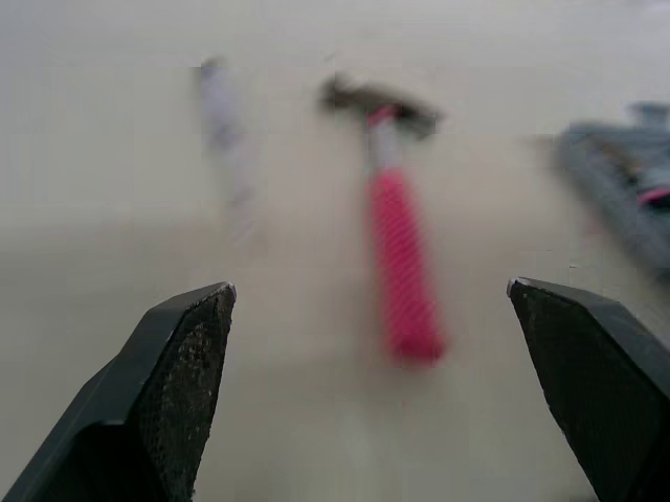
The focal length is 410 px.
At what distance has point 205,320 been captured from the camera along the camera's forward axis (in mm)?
83

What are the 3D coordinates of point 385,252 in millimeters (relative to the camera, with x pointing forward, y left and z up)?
(182, -21, 0)

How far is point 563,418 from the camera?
80 mm

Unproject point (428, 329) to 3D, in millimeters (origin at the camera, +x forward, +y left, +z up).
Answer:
(156, -34, -29)

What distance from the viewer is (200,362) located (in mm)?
79

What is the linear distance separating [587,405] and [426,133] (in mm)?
213

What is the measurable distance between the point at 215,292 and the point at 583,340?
73 mm

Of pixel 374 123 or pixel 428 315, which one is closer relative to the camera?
pixel 428 315

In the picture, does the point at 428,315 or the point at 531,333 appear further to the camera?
the point at 428,315

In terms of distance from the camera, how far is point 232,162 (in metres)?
0.197

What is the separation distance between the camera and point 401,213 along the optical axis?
0.625ft

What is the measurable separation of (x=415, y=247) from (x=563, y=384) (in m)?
0.102

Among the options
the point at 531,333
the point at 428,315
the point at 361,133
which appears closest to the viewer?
the point at 531,333

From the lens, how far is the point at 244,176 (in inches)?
7.62

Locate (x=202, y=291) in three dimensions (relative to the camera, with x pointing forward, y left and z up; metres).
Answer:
(0.089, 0.029, -0.008)

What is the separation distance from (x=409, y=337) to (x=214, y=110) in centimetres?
15.6

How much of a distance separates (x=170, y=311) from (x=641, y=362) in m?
0.077

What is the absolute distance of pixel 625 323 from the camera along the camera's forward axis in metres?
0.069

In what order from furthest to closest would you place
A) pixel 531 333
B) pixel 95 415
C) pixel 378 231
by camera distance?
pixel 378 231
pixel 531 333
pixel 95 415

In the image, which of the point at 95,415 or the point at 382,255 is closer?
the point at 95,415

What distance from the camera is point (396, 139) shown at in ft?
0.812

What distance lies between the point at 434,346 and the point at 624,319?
0.296 feet

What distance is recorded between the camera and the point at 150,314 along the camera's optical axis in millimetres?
73
